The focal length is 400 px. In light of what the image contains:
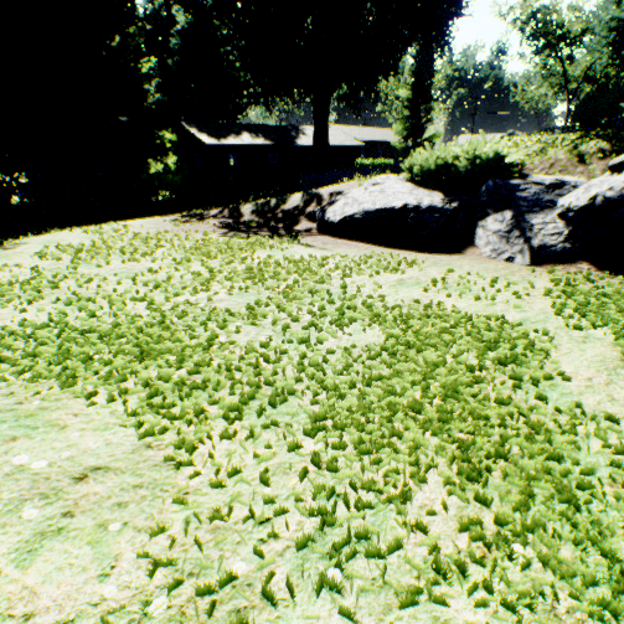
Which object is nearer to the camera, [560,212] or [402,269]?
[402,269]

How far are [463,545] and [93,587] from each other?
1881 mm

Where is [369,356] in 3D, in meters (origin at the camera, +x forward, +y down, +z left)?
(4.02, 0.46, -0.59)

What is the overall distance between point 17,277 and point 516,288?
8195 millimetres

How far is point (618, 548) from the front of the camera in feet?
6.55

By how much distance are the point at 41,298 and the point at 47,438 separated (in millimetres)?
3667

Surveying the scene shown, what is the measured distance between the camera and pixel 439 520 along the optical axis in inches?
88.1

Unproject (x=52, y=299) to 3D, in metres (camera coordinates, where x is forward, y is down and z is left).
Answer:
(5.81, -0.17, 3.67)

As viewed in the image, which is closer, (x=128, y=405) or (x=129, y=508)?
(x=129, y=508)

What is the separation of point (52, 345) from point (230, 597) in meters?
3.64

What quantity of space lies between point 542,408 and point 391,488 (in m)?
1.50

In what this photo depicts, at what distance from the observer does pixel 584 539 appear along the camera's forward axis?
2030 millimetres

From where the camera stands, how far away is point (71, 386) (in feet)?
12.0

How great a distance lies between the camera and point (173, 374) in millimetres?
3812

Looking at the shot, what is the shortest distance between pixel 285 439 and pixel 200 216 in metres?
11.3

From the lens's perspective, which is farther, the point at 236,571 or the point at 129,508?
the point at 129,508

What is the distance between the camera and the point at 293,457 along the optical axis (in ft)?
9.05

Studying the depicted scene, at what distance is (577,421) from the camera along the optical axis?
9.67ft

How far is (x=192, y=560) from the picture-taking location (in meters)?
2.07

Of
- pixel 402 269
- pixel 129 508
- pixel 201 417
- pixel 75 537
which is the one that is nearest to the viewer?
pixel 75 537

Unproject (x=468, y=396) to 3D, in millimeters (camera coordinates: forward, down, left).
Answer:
(3385, 736, -1366)

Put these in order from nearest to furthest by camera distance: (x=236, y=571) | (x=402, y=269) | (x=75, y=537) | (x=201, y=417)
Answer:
(x=236, y=571) < (x=75, y=537) < (x=201, y=417) < (x=402, y=269)

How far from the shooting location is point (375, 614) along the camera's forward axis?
70.4 inches
